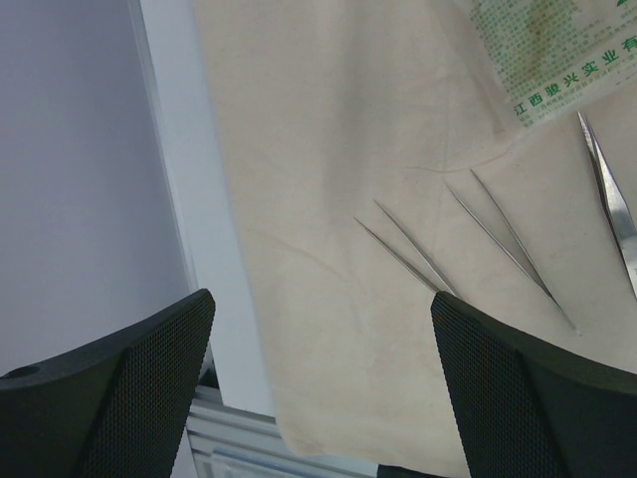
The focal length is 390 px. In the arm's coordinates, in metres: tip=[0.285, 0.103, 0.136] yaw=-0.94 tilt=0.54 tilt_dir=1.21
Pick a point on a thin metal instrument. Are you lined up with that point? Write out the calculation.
Thin metal instrument: pixel (613, 203)
Spot straight below the gripper: (381, 202)
Gap right in the image ~ 0.129 m
Gap up in the image ~ 0.014 m
Image right, in the arm's axes = (cos(yaw), sin(yaw)) = (cos(-0.94), sin(-0.94)) = (0.590, -0.808)
Image up, in the arm's axes = (-sin(yaw), cos(yaw)) = (0.808, 0.590)
Move = gap right * image right + gap up * image up = 0.129 * (0.590, -0.808) + 0.014 * (0.808, 0.590) = (0.087, -0.096) m
New position = tip + move = (0.285, 0.103) + (0.087, -0.096) = (0.372, 0.007) m
Distance to move = sqrt(0.087**2 + (-0.096)**2) = 0.130 m
Lined up (within 0.02 m)? 0.130 >= 0.02, so no
